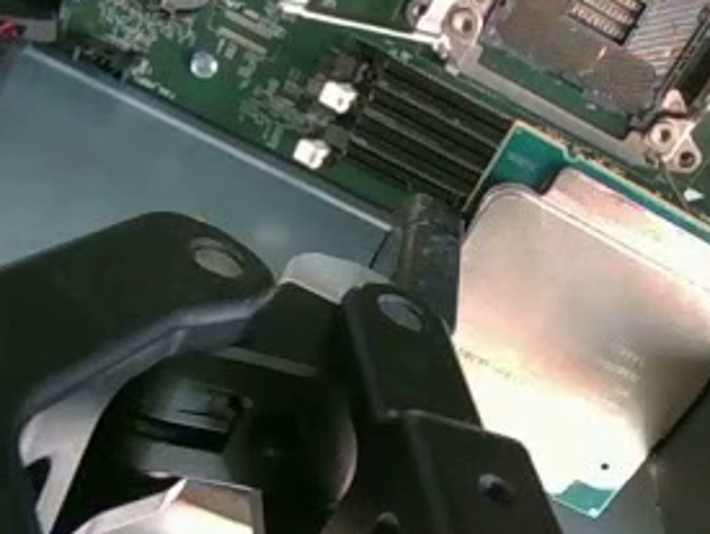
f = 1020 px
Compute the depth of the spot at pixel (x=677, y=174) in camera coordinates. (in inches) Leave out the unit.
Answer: 13
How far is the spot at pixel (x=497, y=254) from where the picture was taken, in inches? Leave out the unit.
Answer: 6
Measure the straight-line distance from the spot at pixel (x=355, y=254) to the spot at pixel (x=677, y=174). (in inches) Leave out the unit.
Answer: 4
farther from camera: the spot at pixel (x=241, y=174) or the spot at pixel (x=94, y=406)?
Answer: spot at pixel (x=241, y=174)
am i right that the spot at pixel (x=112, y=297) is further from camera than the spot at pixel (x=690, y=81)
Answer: no
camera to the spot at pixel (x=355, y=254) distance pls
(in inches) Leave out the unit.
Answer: 13
